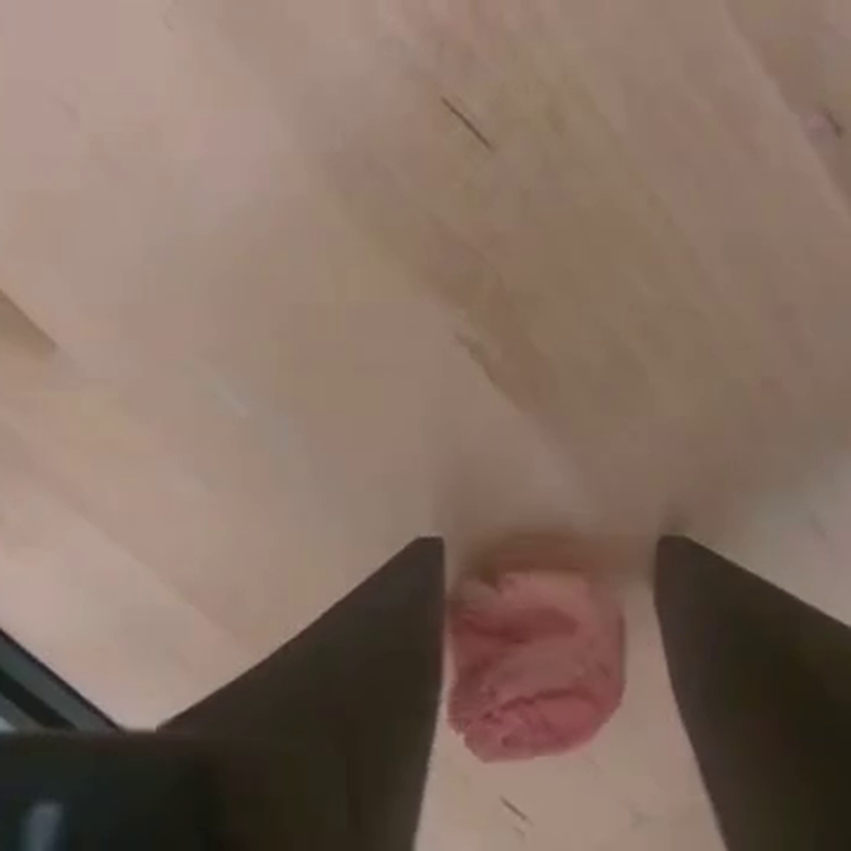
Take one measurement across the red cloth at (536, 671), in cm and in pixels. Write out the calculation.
True span ≈ 2.9 cm
Edges: (533, 540), (538, 755)
Apparent span = sqrt((538 - 533)^2 + (755 - 540)^2) = 215 px
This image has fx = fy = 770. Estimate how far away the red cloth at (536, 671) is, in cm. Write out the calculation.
Distance = focal length * true span / apparent span = 770 * 2.9 / 215 = 10.4 cm
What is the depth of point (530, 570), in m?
0.11
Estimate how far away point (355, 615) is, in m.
0.08
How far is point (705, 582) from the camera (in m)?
0.09
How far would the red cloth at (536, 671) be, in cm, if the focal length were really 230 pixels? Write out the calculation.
Distance = focal length * true span / apparent span = 230 * 2.9 / 215 = 3.1 cm
